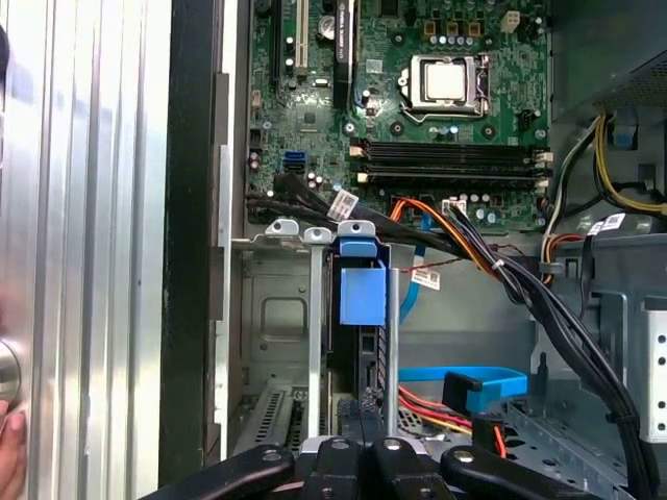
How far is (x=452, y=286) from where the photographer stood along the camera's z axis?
35.2 cm

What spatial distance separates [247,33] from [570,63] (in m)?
0.26

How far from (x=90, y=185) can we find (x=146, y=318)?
12.2cm

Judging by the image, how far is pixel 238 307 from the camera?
32.1 cm

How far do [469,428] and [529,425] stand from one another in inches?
4.38

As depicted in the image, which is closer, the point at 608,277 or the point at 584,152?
the point at 608,277

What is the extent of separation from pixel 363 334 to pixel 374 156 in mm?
175

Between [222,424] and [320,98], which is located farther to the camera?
[320,98]

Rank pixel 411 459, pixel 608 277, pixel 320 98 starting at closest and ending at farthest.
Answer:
pixel 411 459 → pixel 608 277 → pixel 320 98

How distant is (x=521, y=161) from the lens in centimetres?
32.9

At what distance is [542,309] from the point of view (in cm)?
25.4

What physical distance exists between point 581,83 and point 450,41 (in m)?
0.10

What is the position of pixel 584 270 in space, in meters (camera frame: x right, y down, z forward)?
(0.166, 0.010, 0.269)

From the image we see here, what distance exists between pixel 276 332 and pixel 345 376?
0.16 m

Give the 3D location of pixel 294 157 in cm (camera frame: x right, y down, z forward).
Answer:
(-3.0, -7.7, 32.4)

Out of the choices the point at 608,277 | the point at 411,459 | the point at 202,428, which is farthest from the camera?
the point at 608,277

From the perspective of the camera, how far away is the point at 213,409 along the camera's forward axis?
0.18 meters

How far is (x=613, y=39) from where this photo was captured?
0.27 m

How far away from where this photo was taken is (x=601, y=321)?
0.34 m

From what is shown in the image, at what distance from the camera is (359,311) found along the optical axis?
190 millimetres

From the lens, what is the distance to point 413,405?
0.24 m

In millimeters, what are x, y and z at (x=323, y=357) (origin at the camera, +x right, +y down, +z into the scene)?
(-4, 48, 194)

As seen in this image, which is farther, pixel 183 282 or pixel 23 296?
pixel 23 296
